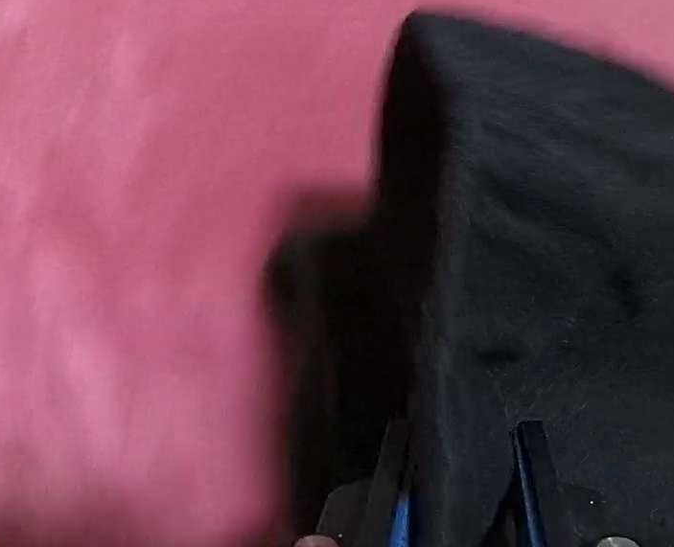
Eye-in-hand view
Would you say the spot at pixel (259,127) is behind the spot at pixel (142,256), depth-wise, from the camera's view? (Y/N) Y
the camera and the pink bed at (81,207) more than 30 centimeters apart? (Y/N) N
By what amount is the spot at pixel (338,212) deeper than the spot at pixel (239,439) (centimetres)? by 5.7 centimeters
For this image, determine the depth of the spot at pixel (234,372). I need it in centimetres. Looks like 18.6 centimeters.
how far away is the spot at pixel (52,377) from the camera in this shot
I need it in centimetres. Roughly 17.0 centimeters.
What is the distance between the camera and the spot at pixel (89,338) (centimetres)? Its depth is about 18.0 centimeters.
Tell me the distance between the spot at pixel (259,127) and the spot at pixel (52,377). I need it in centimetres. It comes to 13.6 centimeters.
